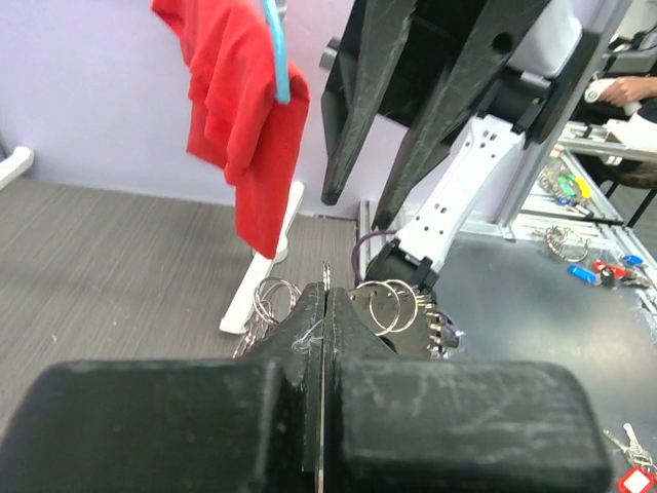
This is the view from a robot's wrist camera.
the camera and the surface at (81, 68) less than 100 cm apart?
(a) No
(b) Yes
Answer: (b) Yes
Tell me the distance from the viewpoint to the surface at (225, 96).
(a) 29 cm
(b) 20 cm
(c) 41 cm
(d) 59 cm
Answer: (c) 41 cm
Of the surface at (586, 168) and the surface at (75, 119), which is a longer way from the camera?
(a) the surface at (586, 168)
(b) the surface at (75, 119)
Answer: (a) the surface at (586, 168)
